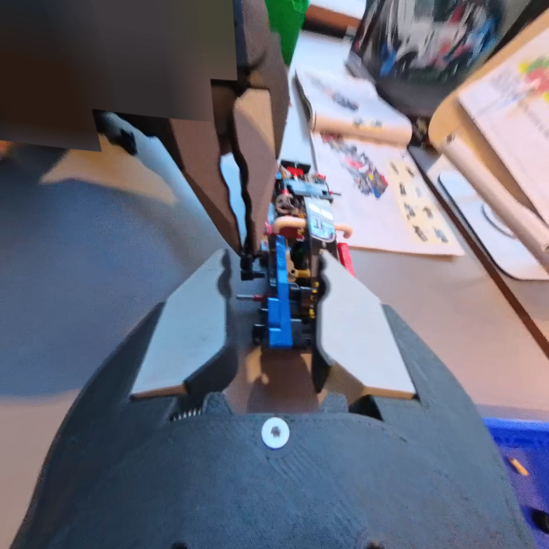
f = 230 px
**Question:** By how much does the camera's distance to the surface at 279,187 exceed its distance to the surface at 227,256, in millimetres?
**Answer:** 118 mm

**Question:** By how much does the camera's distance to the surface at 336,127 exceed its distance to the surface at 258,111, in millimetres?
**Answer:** 254 mm

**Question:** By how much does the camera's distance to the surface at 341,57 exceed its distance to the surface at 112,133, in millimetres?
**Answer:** 332 mm

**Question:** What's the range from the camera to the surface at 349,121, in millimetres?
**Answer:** 398 mm

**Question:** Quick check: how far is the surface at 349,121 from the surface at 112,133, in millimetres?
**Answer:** 364 mm

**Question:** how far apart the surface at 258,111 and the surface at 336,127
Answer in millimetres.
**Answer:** 319 mm

